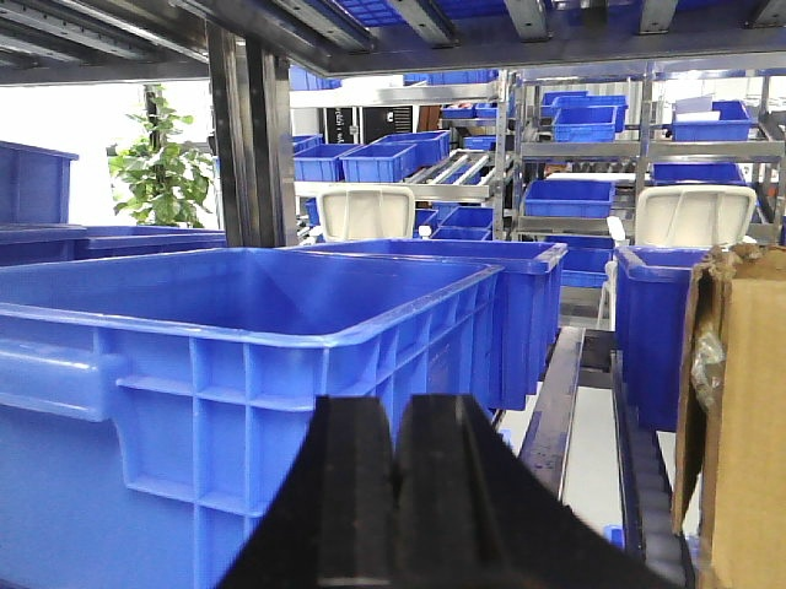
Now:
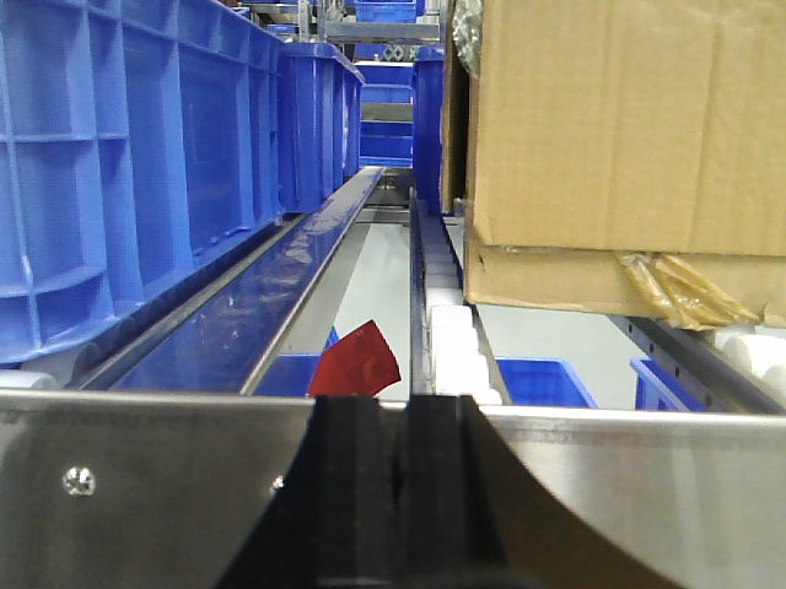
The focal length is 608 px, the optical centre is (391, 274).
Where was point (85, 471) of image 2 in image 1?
out of view
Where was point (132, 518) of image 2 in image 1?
out of view
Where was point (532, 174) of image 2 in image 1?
[779, 527]
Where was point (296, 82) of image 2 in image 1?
[509, 295]
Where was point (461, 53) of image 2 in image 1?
[699, 395]
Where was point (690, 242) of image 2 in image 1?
out of view
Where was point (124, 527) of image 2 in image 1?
out of view
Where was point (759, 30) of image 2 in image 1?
out of view
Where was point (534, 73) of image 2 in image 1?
[782, 429]
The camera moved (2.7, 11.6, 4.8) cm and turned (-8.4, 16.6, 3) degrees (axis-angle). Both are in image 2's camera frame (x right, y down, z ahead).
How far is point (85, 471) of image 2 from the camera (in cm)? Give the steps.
Match in image 1: out of view, so can't triangulate
Depth ≈ 16.3 cm
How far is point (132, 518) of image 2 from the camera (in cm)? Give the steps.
Match in image 1: out of view, so can't triangulate
Depth ≈ 15.9 cm
